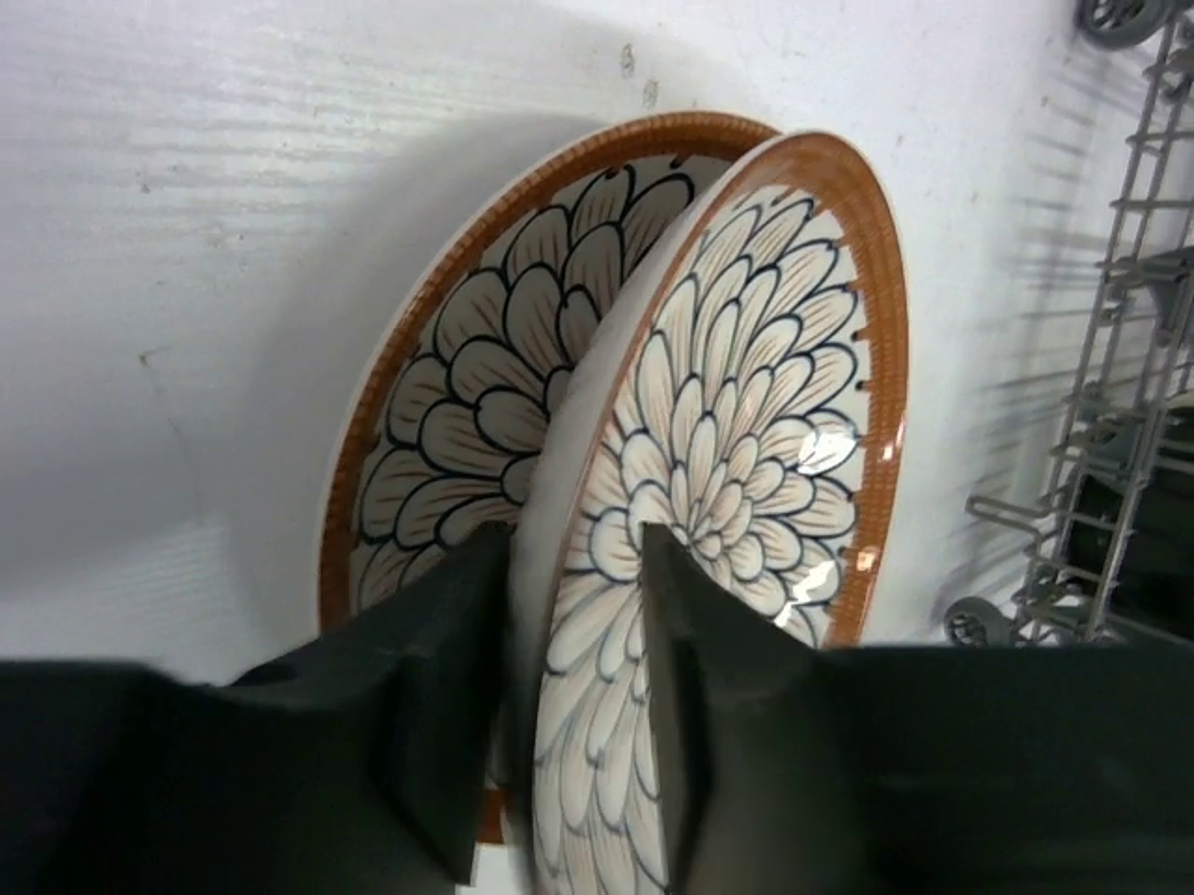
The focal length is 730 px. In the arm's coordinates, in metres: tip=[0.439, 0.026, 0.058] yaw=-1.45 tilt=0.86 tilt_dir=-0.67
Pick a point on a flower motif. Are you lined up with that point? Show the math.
Flower motif: pixel (471, 405)
Where the gripper would land if lowered straight down: (483, 489)
Error right in the image ≈ -0.003 m
Error up in the image ≈ 0.022 m
Image right, in the arm's axes = (cos(yaw), sin(yaw)) = (cos(-1.45), sin(-1.45)) = (0.121, -0.993)
Image up, in the arm's axes = (-sin(yaw), cos(yaw)) = (0.993, 0.121)
Move = error right * image right + error up * image up = -0.003 * (0.121, -0.993) + 0.022 * (0.993, 0.121) = (0.021, 0.006) m
New position = tip + move = (0.439, 0.026) + (0.021, 0.006) = (0.460, 0.032) m
Distance to move = sqrt(0.021^2 + 0.006^2) = 0.022 m
Lined up (within 0.02 m)? 0.022 >= 0.02, so no
